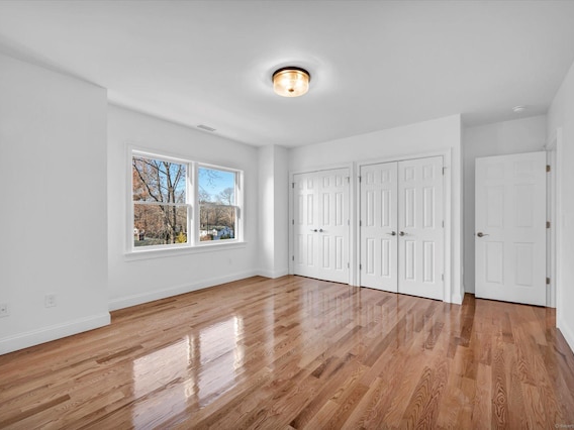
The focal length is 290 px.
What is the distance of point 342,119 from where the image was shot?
4.08m

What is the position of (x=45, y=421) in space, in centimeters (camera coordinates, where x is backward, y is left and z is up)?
(-167, 141, -121)

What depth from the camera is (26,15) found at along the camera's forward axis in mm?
1983

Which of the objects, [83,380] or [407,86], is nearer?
[83,380]

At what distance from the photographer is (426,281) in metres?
4.18

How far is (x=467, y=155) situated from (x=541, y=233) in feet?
4.78

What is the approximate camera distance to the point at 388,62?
8.36 feet

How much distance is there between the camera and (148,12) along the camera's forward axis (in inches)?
76.6

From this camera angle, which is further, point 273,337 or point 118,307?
point 118,307

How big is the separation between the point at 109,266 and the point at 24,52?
7.74 feet

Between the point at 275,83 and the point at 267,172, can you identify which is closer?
the point at 275,83

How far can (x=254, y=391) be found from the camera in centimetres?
196

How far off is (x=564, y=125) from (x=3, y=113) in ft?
17.2

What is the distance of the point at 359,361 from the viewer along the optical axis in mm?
2354

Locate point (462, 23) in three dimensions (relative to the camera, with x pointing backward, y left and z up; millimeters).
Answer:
(-2051, -1254, 1370)

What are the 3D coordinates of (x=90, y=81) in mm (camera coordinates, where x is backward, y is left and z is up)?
(-2950, 2031, 1385)

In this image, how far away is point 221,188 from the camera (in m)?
5.22

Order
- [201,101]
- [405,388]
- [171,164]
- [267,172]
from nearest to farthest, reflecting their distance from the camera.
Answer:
[405,388], [201,101], [171,164], [267,172]

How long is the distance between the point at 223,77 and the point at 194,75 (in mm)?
281

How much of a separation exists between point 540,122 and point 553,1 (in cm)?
274

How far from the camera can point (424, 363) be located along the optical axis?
2319mm

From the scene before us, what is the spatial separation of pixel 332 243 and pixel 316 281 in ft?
2.47

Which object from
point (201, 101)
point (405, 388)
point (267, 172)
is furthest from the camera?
point (267, 172)
